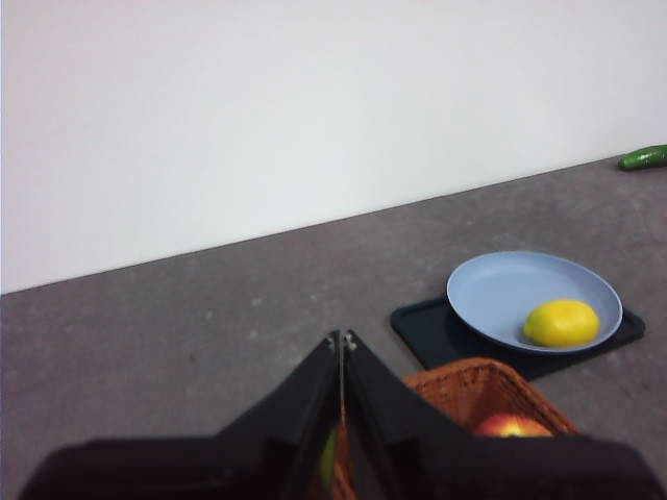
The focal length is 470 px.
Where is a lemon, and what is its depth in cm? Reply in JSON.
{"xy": [563, 322], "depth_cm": 50.7}
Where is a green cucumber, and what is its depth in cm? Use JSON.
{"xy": [645, 157], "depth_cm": 96.8}
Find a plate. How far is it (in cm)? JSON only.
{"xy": [500, 291], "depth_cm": 64.0}
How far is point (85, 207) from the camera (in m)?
0.74
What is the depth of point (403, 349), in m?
0.57
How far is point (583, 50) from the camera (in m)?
0.92
